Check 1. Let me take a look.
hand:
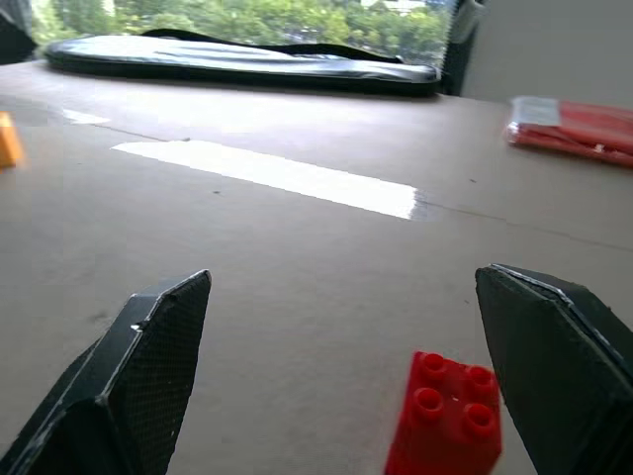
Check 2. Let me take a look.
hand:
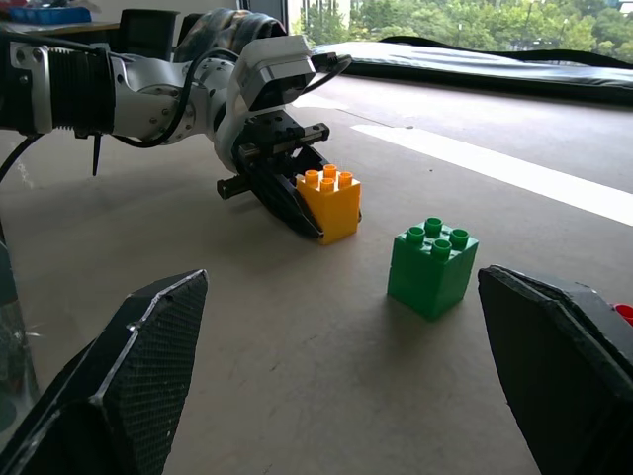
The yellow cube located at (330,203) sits 10 inches from the camera.
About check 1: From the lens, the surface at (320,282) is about 9 inches away.
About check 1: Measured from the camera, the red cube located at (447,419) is 5 inches away.
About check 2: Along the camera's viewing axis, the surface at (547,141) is 17 inches out.
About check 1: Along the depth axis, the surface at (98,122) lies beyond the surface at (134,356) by 15 inches.
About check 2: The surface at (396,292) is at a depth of 8 inches.
